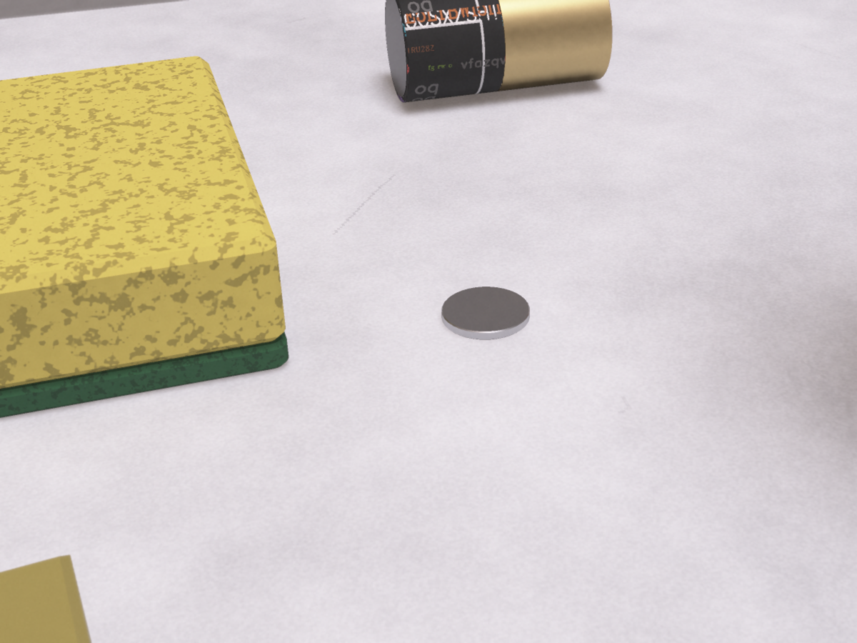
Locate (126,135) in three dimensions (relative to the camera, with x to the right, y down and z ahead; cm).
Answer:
(-6.8, -4.2, 28.6)

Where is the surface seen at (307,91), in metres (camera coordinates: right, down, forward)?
(-0.037, -0.070, 0.385)

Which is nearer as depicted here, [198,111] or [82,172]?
[82,172]

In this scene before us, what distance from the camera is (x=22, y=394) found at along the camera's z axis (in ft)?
0.795

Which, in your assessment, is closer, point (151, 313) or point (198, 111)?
point (151, 313)

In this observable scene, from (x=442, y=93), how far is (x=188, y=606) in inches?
8.10

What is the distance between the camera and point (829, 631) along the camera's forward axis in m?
0.190

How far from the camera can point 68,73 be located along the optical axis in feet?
1.054

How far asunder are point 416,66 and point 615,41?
0.292 feet

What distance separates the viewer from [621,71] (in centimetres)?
39.1

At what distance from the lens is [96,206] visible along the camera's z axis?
0.256m

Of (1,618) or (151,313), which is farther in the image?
(151,313)

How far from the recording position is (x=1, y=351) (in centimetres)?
23.6

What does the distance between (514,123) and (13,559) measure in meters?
0.200

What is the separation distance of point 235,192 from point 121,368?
0.043m

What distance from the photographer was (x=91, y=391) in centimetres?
24.6

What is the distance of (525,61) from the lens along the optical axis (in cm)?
36.3

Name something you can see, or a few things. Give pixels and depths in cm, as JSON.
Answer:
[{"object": "coin", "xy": [485, 313], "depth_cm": 26.8}]
